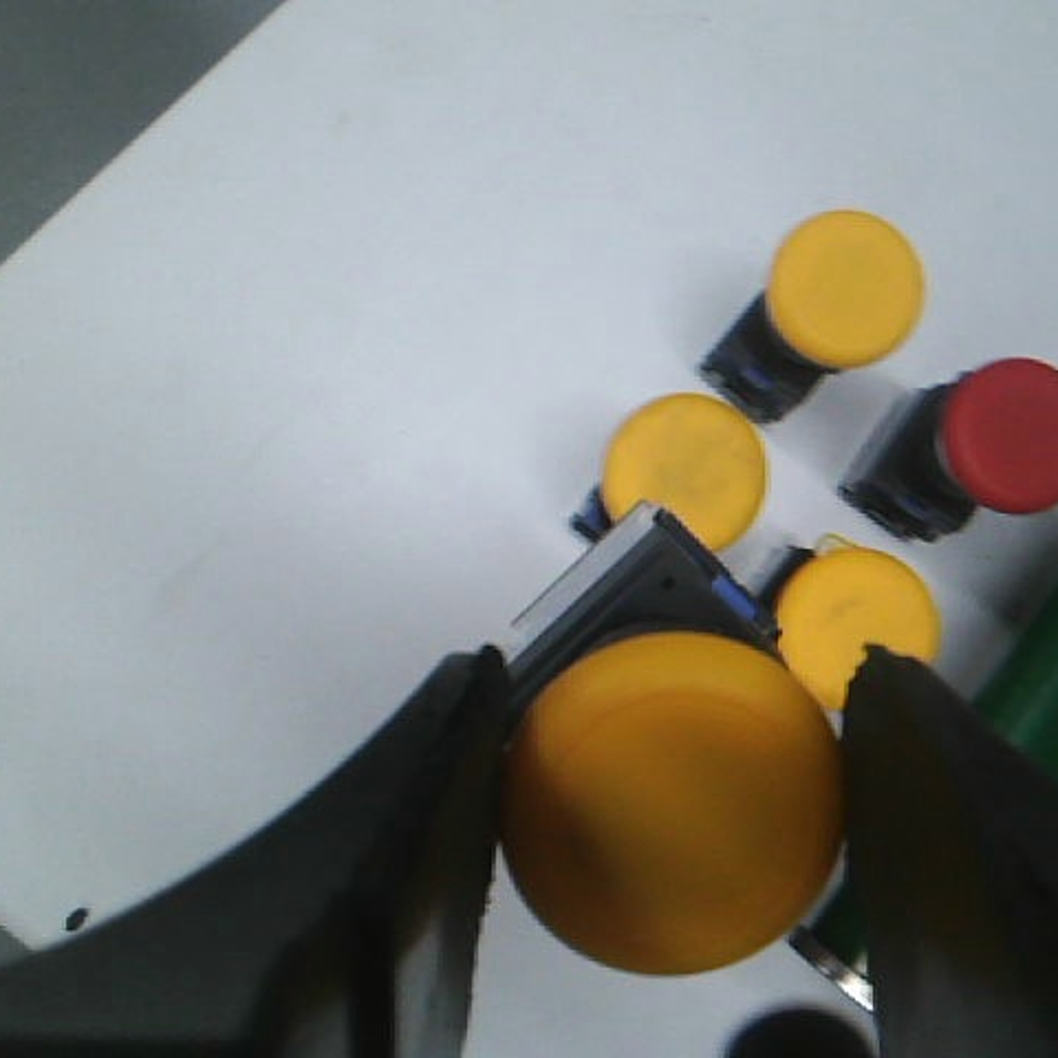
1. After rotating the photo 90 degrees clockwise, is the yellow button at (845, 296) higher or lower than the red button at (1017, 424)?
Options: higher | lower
higher
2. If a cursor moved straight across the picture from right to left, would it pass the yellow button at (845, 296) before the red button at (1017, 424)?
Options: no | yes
no
